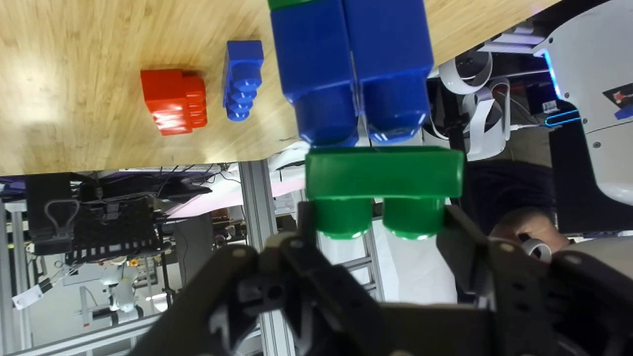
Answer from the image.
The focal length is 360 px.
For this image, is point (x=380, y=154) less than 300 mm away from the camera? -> Yes
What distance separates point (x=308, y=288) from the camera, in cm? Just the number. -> 9.8
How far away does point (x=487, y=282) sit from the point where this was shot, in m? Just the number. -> 0.111
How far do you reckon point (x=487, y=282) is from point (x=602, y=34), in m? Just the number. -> 0.483
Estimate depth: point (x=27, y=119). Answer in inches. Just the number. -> 15.9
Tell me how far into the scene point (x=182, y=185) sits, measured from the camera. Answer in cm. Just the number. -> 97.1
